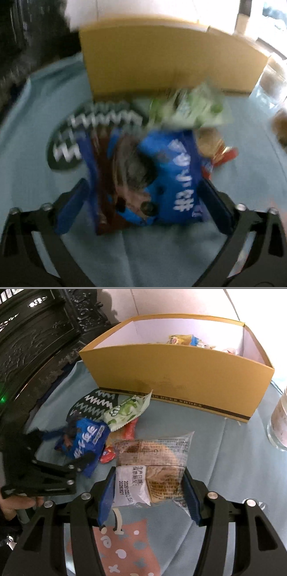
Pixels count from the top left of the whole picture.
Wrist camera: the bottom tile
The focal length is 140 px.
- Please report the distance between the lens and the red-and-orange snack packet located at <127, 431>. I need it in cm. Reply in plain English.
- The camera is separated from the red-and-orange snack packet located at <127, 431> by 20.4 cm.
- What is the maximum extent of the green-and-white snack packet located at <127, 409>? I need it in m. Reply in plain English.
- Along its longest axis, the green-and-white snack packet located at <127, 409> measures 0.078 m.
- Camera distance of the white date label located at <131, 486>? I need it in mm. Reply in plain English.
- From the viewpoint of this photo, the white date label located at <131, 486> is 96 mm away.
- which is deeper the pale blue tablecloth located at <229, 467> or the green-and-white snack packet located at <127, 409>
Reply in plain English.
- Comparing the pale blue tablecloth located at <229, 467> with the green-and-white snack packet located at <127, 409>, the object at greater depth is the green-and-white snack packet.
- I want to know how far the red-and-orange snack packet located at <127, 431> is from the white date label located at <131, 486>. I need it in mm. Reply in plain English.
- The 3D distance between the red-and-orange snack packet located at <127, 431> and the white date label located at <131, 486> comes to 118 mm.
